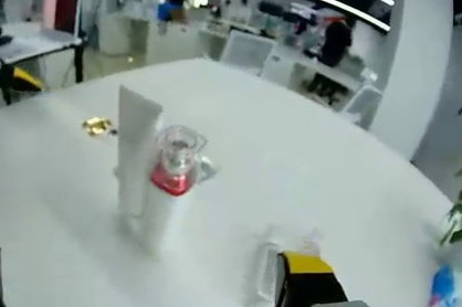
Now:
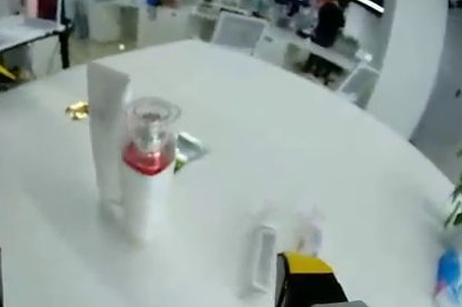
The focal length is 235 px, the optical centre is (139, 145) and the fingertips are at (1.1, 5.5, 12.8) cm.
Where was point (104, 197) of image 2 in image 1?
[125, 211]
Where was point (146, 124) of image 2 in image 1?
[175, 150]
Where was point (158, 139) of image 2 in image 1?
[185, 164]
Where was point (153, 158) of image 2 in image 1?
[178, 180]
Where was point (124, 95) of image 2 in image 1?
[155, 123]
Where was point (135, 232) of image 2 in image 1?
[153, 245]
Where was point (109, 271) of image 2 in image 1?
[124, 279]
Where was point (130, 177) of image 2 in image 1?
[155, 195]
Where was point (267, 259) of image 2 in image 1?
[271, 271]
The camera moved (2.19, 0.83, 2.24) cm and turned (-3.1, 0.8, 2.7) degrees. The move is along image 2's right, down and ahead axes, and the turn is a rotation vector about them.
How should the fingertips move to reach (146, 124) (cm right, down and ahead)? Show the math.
Same point in image 1: (175, 150)
Lens distortion: small
With the camera's turn undone = (175, 150) rotated by (3.1, -0.8, -2.7) degrees = (172, 136)
Parallax in x = 172 - 146 = 26 px
Pixels from centre = 172 - 139 = 33 px
Depth = (focal length · move right - pixels from centre · move ahead) / parallax = (235 · 2.19 - 33 · 2.24) / 26 = (514.65 - 73.92) / 26 = 440.73 / 26 = 17.0 cm
Right of the camera = (x - centre x) · depth / focal length = (146 - 139) · 17.0 / 235 = 0.5 cm
Down from the camera = (y - centre y) · depth / focal length = (124 - 145) · 17.0 / 235 = -1.5 cm
Offset = (right, down, depth) - fingertips = (0.5, -1.5, 17.0) - (1.1, 5.5, 12.8) = (-0.6, -7.0, 4.2) cm
Between the fingers? no
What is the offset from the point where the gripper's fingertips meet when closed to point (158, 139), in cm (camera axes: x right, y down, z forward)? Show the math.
Same point in image 1: (185, 164)
Lens distortion: small
With the camera's turn undone = (185, 164) rotated by (3.1, -0.8, -2.7) degrees = (182, 149)
Parallax in x = 182 - 158 = 24 px
Pixels from centre = 182 - 139 = 43 px
Depth = (focal length · move right - pixels from centre · move ahead) / parallax = (235 · 2.19 - 43 · 2.24) / 24 = (514.65 - 96.32) / 24 = 418.33 / 24 = 17.4 cm
Right of the camera = (x - centre x) · depth / focal length = (158 - 139) · 17.4 / 235 = 1.4 cm
Down from the camera = (y - centre y) · depth / focal length = (139 - 145) · 17.4 / 235 = -0.4 cm
Offset = (right, down, depth) - fingertips = (1.4, -0.4, 17.4) - (1.1, 5.5, 12.8) = (0.3, -5.9, 4.6) cm
Between the fingers? no
